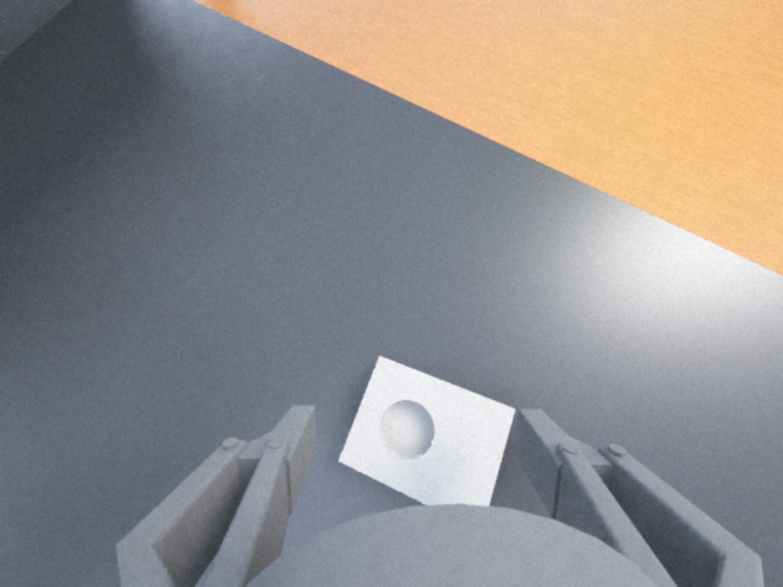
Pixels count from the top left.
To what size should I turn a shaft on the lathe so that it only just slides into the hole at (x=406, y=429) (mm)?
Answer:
30
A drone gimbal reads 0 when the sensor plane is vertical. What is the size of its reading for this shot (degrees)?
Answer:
71
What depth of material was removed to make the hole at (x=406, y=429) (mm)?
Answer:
8
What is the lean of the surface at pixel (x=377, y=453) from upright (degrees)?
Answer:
90
